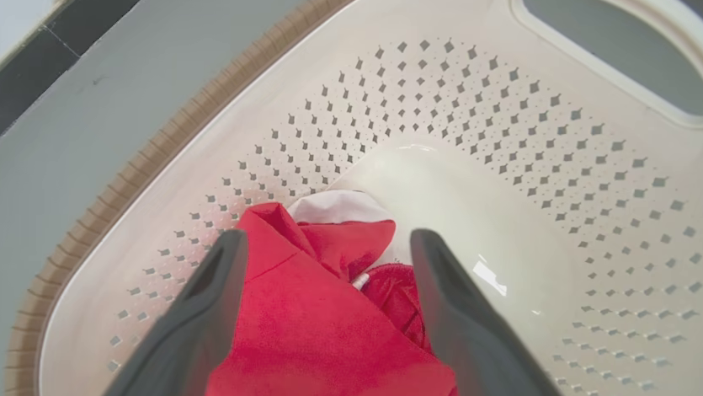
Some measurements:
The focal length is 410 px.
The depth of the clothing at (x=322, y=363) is 18.9 centimetres.
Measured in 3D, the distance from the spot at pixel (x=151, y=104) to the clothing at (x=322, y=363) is 24.9 centimetres.
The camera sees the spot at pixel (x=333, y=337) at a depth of 19.4 centimetres.
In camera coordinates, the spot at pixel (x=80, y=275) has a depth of 16.6 centimetres.
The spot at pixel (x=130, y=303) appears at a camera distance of 20.6 centimetres.
